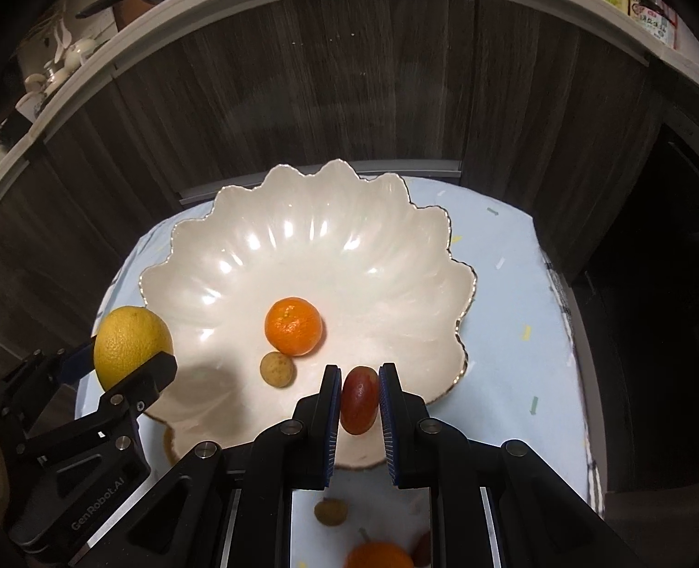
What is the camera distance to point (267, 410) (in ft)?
0.655

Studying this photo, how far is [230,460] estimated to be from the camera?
62 mm

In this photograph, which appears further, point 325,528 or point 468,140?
point 468,140

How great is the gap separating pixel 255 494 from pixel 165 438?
19.3 centimetres

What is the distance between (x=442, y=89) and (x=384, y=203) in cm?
25.4

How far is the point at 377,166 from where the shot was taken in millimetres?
459

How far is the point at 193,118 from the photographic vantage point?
374 millimetres

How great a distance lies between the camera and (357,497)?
160 mm

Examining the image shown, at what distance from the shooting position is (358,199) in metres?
0.262

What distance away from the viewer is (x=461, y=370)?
0.455 ft

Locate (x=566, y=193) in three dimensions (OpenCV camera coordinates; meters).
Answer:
(0.446, -0.197, 0.442)

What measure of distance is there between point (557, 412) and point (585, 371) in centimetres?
60.6

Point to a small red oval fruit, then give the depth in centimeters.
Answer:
(358,399), 10.7 centimeters

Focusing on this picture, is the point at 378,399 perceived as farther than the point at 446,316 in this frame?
No

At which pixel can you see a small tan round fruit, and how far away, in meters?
[278,370], 0.198 meters

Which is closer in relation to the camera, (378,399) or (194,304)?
(378,399)

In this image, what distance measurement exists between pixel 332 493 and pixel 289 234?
0.239m

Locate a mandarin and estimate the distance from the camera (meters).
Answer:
(292, 326), 0.203 meters

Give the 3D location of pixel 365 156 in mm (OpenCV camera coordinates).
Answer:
(25, -218, 451)

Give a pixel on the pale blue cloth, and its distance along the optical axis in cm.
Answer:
(507, 304), 22.4 cm

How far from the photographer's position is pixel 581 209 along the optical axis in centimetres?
46.3
